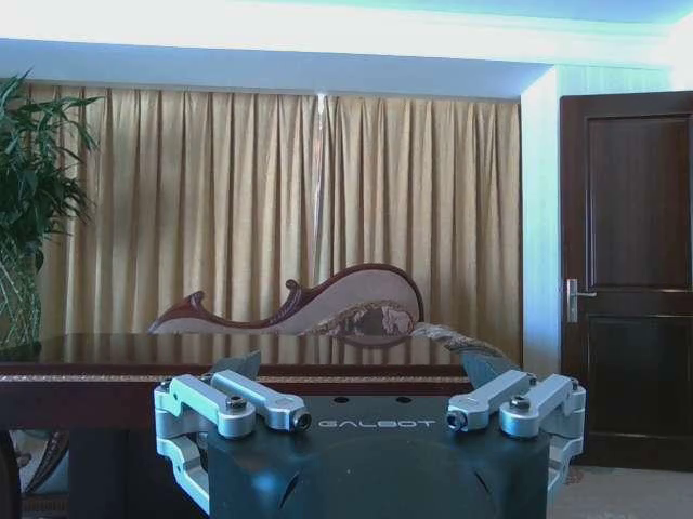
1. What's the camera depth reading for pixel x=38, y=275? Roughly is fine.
3.0 m
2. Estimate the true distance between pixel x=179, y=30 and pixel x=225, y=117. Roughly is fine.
0.9 m
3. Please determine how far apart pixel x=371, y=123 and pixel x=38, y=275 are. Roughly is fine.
2.7 m
